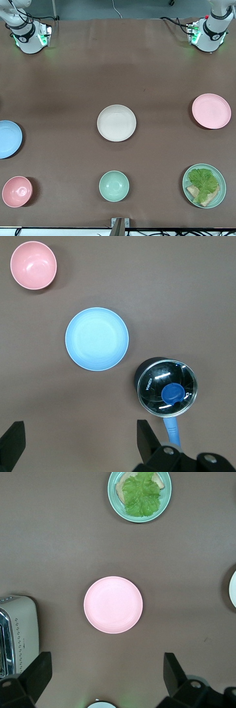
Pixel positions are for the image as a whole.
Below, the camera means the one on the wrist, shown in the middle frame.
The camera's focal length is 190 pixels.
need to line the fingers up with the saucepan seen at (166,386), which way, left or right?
I'm going with right.
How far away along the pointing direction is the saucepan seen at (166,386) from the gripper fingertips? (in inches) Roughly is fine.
Estimated 14 in.
